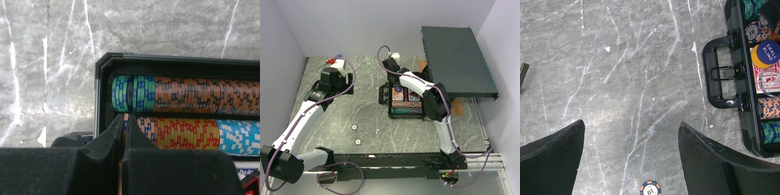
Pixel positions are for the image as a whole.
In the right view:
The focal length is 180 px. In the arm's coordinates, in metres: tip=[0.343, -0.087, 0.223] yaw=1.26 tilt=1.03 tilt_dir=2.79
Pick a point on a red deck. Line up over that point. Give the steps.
Red deck: pixel (771, 78)
Where the gripper would land: (628, 127)
Gap right in the image ≈ 0.272 m
Gap up in the image ≈ 0.093 m
Image right, in the arm's axes = (cos(yaw), sin(yaw)) = (cos(1.26), sin(1.26)) = (0.306, 0.952)
Image up, in the arm's axes = (-sin(yaw), cos(yaw)) = (-0.952, 0.306)
Move = gap right × image right + gap up × image up = 0.272 × (0.306, 0.952) + 0.093 × (-0.952, 0.306) = (-0.005, 0.287) m
New position = tip + move = (0.343, -0.087) + (-0.005, 0.287) = (0.338, 0.200) m
Distance to move = √((-0.005)² + 0.287²) = 0.287 m
Already lined up (within 0.02 m)? 0.287 ≥ 0.02, so no
